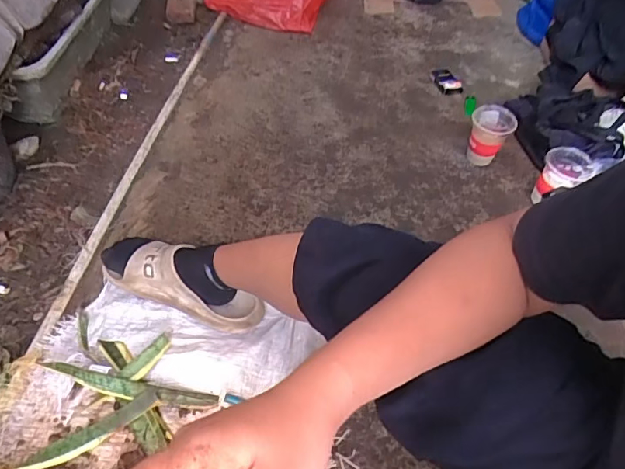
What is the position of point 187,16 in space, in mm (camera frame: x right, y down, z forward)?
(-360, -627, 1359)

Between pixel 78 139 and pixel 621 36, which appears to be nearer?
pixel 78 139

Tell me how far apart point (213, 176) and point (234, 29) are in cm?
62.3

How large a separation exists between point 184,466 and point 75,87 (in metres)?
1.077

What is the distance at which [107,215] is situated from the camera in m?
0.934

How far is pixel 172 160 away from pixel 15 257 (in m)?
0.369

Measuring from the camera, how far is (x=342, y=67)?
1378 mm

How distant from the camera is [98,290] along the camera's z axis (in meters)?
0.820

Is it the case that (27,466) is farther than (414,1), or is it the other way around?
(414,1)

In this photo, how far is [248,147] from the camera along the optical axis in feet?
3.619

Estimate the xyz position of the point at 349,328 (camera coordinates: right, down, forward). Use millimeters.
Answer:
(26, 66, 334)

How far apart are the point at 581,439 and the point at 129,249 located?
68.8 cm

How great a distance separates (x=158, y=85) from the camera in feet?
3.956

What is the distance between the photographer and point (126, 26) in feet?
4.160

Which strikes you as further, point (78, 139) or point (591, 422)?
point (78, 139)

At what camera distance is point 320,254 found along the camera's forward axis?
0.475 metres

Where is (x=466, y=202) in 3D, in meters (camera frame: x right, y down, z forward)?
(0.331, -0.070, 1.030)

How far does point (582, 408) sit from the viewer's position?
1.335ft

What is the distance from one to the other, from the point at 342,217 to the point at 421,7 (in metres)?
1.151

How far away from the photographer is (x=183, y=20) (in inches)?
53.15

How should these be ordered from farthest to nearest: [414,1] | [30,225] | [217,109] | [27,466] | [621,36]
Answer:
1. [414,1]
2. [621,36]
3. [217,109]
4. [30,225]
5. [27,466]

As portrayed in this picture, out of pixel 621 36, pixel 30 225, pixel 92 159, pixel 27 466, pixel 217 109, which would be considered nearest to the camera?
pixel 27 466

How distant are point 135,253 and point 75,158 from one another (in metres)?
0.381
